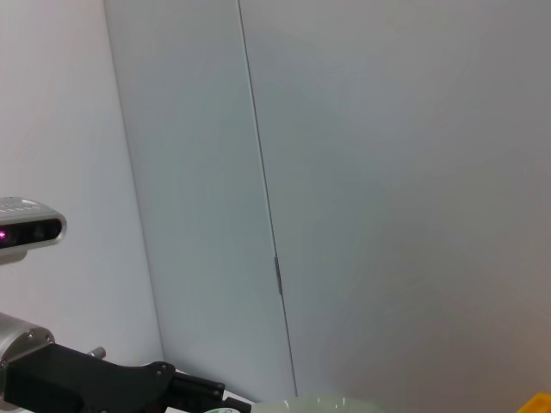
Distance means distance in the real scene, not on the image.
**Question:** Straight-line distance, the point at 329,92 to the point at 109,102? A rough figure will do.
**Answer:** ~0.52 metres.

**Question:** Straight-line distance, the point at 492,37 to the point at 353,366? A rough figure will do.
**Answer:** ~0.35 metres.

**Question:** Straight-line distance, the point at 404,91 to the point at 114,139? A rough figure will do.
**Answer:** ~0.60 metres.

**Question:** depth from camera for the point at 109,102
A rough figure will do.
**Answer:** ~0.90 metres.

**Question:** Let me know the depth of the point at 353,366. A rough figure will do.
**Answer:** ~0.56 metres.

